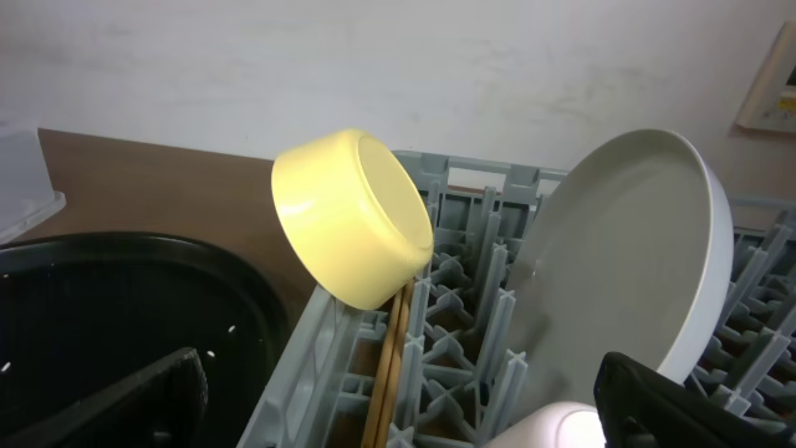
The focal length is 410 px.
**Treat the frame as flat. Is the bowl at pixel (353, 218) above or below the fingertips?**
The bowl at pixel (353, 218) appears above the fingertips in the frame.

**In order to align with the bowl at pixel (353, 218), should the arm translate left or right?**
From what I can see, left.

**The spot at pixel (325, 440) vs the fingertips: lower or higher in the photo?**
In the photo, the spot at pixel (325, 440) appears lower than the fingertips.

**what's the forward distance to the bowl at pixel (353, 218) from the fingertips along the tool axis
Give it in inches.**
That'd be 4.8 inches.

